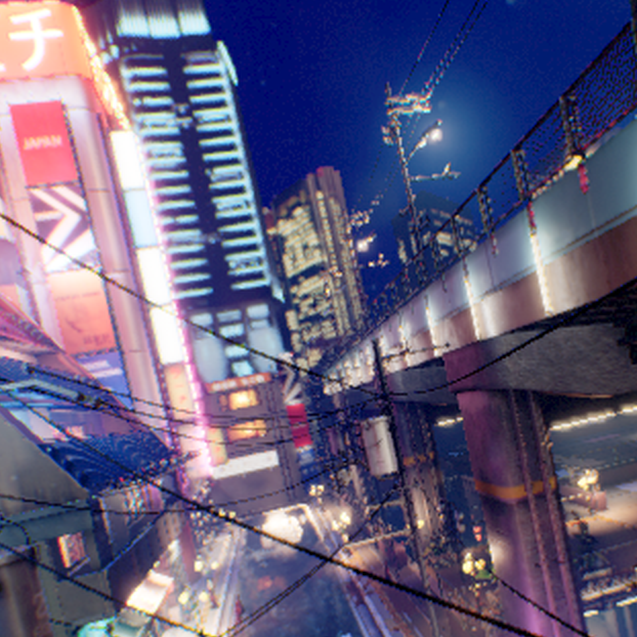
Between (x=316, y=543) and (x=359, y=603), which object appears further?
(x=316, y=543)

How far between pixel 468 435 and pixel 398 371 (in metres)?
11.3

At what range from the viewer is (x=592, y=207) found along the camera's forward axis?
12.0 meters

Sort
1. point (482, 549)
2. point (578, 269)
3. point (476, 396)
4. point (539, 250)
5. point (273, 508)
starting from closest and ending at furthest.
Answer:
point (578, 269) < point (539, 250) < point (476, 396) < point (482, 549) < point (273, 508)

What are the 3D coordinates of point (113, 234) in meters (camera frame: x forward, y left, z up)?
(40.01, 10.93, 4.26)

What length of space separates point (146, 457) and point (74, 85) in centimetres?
2336

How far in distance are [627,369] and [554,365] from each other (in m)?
2.25

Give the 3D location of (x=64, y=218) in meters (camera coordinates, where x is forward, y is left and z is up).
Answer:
(38.89, 13.05, 4.91)

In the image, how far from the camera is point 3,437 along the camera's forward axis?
680 inches

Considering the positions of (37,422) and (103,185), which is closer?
(37,422)

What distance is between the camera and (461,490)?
5486 cm

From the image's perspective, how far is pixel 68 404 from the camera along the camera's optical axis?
994 inches

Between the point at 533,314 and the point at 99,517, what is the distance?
492 inches

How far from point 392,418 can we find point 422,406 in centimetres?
1248

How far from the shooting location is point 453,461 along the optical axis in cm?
5659

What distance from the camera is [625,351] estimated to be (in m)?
17.4

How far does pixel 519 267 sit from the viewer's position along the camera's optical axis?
15773 mm

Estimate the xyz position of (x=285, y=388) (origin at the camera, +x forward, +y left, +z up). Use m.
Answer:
(65.09, 2.77, -7.15)

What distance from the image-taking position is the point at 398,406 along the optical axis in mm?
31224

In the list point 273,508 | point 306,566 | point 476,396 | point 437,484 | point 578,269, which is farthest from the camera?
point 273,508

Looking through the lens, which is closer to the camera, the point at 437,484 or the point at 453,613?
the point at 453,613

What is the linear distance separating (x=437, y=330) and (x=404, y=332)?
520 cm

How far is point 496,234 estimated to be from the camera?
1689 cm
